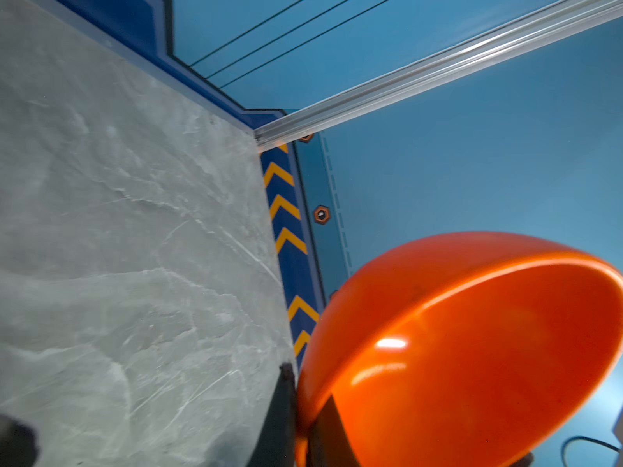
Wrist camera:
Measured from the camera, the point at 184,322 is 329 mm away.
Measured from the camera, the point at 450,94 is 551 mm away.
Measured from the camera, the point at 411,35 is 462 mm away.
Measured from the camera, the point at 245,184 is 531 mm away.
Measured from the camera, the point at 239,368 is 412 mm away.
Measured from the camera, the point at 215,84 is 468 mm away.
